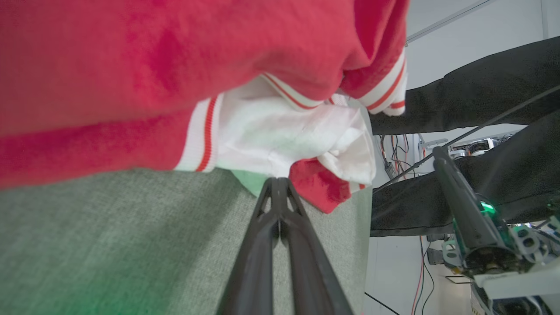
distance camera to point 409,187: 57.5 centimetres
